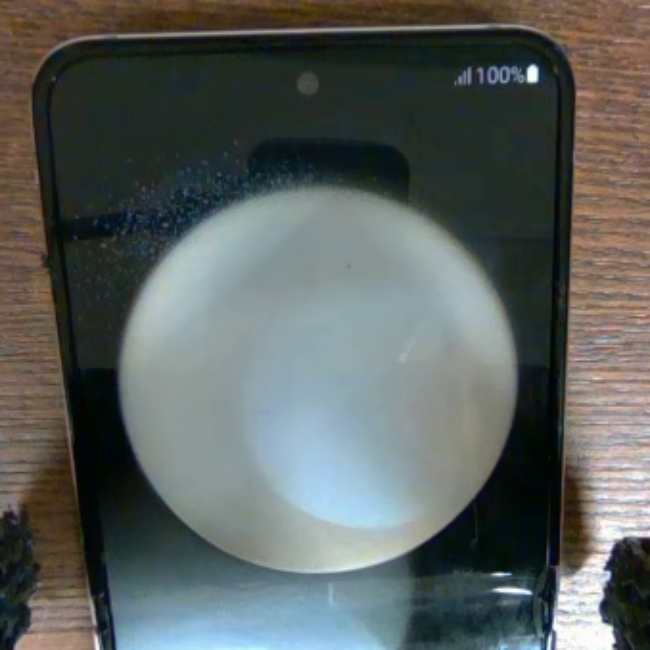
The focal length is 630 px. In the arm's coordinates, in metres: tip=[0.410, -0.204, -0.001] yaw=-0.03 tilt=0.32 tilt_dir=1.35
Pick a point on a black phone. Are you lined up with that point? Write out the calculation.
Black phone: at (192, 123)
Going straight down, the gripper lands at: (327, 567)
Error right in the picture: about -0.018 m
Error up in the picture: about 0.064 m
Picture right, in the arm's axes = (cos(yaw), sin(yaw)) = (cos(-0.03), sin(-0.03)) = (1.000, -0.030)
Picture up, in the arm's axes = (-sin(yaw), cos(yaw)) = (0.030, 1.000)
Move = error right * picture right + error up * picture up = -0.018 * (1.000, -0.030) + 0.064 * (0.030, 1.000) = (-0.016, 0.065) m
Target = tip + move = (0.410, -0.204) + (-0.016, 0.065) = (0.394, -0.139) m
Length of the move = sqrt((-0.016)^2 + 0.065^2) = 0.067 m
Lined up (within 0.02 m)? 0.067 >= 0.02, so no
